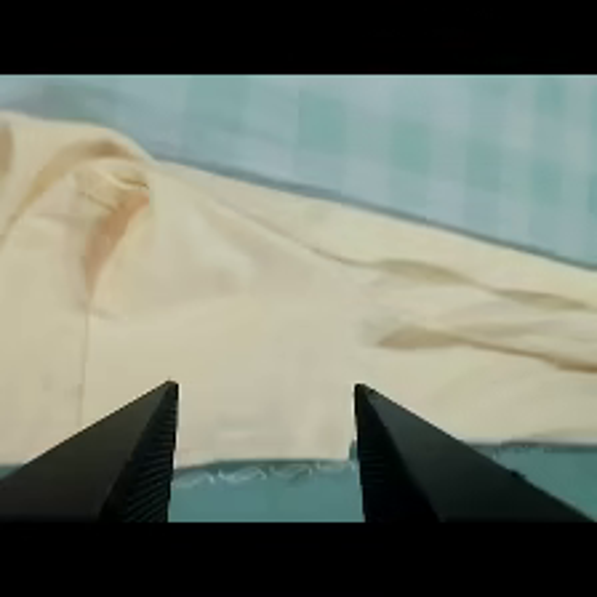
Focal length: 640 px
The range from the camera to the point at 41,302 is 319 mm.
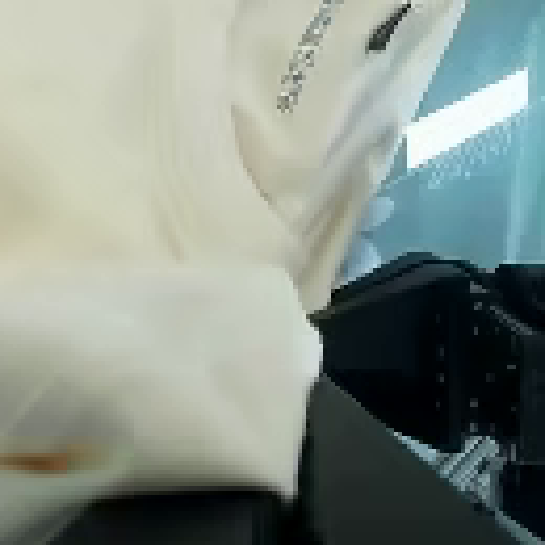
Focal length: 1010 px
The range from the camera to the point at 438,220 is 462 mm.
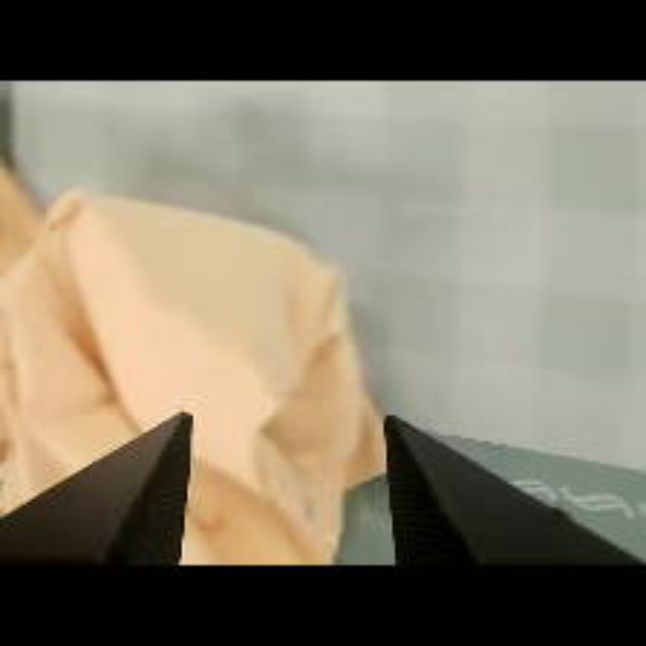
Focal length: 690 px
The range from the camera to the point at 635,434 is 329 mm.
